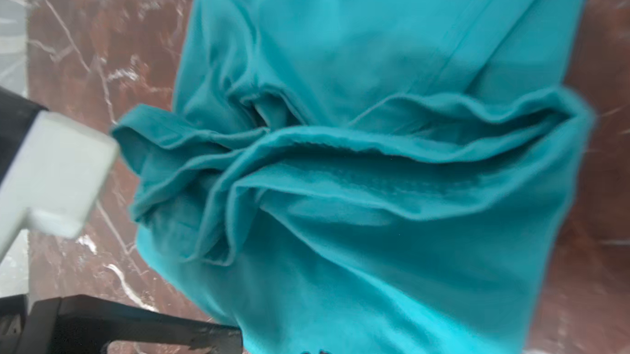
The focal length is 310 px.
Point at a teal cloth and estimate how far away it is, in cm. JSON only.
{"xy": [321, 141], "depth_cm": 11.8}
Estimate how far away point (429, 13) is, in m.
0.121
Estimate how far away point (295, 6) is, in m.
0.148
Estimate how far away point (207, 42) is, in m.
0.180
